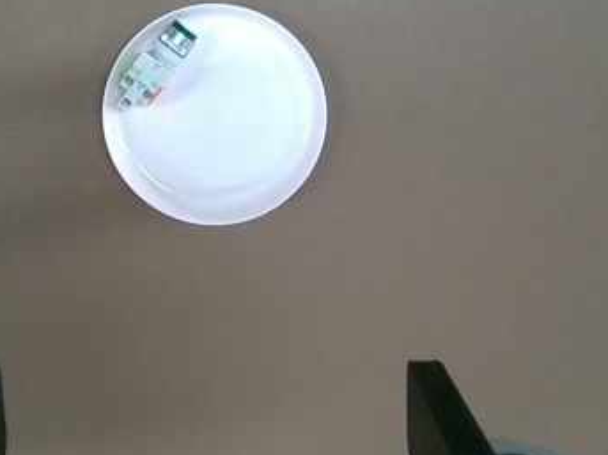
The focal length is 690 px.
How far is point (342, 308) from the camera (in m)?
0.619
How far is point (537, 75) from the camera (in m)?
0.590
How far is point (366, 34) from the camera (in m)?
0.579
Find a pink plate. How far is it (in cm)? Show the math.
Position in the image: (247, 144)
Edge pixels: (101, 115), (327, 115)
Span in the image = 327 - 101 = 226 px
Actual span: about 18.7 cm
Depth = focal length * actual span / span in the image = 690 * 18.7 / 226 = 57.1 cm
